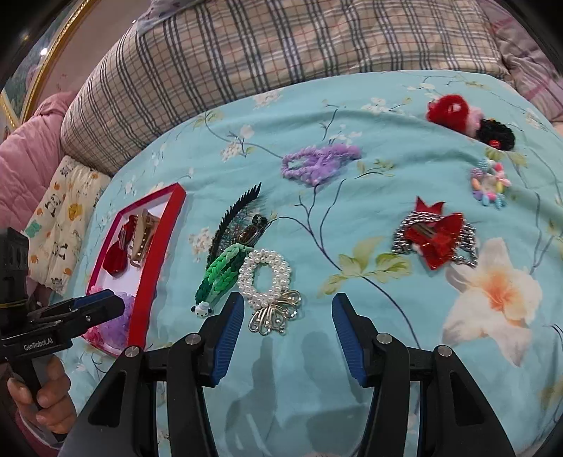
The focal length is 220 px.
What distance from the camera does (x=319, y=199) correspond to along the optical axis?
0.714 feet

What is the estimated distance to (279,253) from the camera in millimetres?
206

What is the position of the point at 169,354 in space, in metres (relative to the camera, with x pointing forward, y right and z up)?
(0.066, -0.044, -0.043)

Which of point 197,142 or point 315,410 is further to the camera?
point 197,142

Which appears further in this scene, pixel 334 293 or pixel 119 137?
pixel 119 137

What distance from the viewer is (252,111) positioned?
13.85 inches

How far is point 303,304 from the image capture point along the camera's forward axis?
0.528 ft

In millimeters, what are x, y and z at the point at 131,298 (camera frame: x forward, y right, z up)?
(232, -205, -77)

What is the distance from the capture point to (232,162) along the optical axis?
32.7 cm

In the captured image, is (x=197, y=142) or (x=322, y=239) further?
(x=197, y=142)

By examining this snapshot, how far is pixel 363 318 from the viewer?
0.091 m

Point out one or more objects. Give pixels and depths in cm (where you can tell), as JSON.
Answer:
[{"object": "pearl bracelet", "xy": [264, 278]}, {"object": "teal floral bedspread", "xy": [352, 197], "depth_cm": 19.8}, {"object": "plaid pillow", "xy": [246, 53]}, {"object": "purple scrunchie", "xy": [317, 163], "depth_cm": 23.2}, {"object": "pastel bead bracelet", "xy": [489, 186]}]

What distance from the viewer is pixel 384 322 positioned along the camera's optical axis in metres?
0.127

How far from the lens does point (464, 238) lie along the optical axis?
12.8cm

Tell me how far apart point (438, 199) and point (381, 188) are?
5.6cm

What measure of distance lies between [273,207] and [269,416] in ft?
0.690

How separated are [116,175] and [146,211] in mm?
383

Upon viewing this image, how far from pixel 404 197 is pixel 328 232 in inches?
3.03
